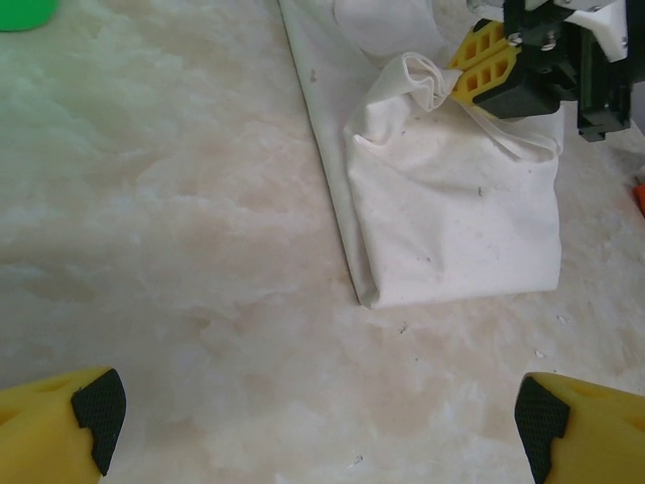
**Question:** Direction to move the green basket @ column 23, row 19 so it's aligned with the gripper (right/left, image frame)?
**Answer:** right

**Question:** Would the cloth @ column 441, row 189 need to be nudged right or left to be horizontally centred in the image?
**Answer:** left

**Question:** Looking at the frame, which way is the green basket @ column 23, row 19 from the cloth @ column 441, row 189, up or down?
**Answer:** up

